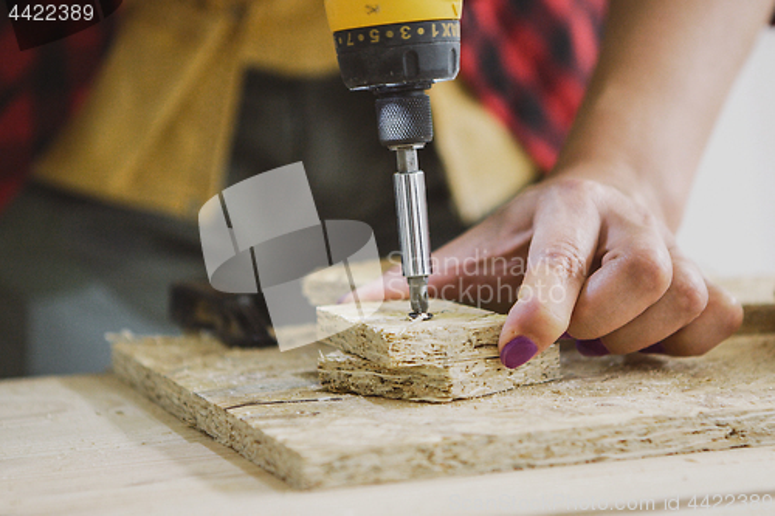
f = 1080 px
At full length, the particle board block at <433, 377> measures close to 0.082 meters.
The distance between the lens and the particle board block at <433, 377> is 0.370 meters.
